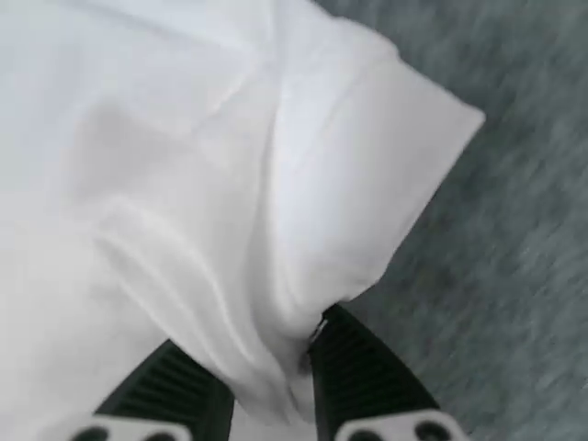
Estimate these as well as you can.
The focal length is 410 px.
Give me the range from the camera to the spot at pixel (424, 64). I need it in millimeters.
129 millimeters.

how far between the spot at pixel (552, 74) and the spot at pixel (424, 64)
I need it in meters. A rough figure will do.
0.05 meters.

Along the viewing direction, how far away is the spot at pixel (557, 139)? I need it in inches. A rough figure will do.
6 inches.

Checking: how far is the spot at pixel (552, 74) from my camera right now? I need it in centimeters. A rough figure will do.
15 centimeters.

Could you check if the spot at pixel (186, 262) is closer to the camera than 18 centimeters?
Yep.

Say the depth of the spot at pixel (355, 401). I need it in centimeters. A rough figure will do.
8 centimeters.

